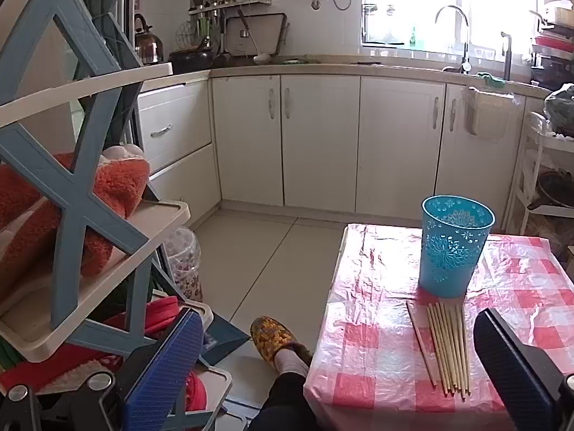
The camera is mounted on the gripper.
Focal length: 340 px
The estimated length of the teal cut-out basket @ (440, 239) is 7.6 inches.
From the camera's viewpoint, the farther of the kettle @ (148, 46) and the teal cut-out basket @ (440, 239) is the kettle.
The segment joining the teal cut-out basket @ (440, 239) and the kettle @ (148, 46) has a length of 60.2 inches.
